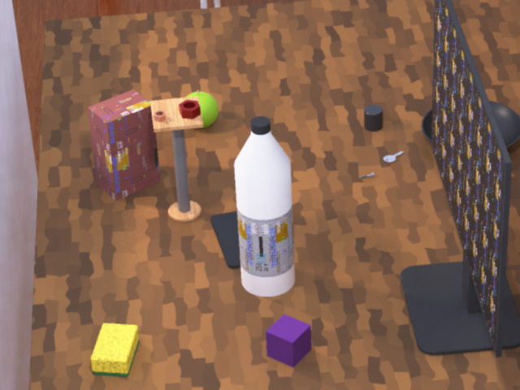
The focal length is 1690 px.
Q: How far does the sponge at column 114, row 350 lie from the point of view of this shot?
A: 260 centimetres
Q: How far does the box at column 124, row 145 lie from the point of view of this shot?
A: 293 centimetres
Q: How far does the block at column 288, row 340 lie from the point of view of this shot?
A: 257 centimetres
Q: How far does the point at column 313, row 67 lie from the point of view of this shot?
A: 333 centimetres
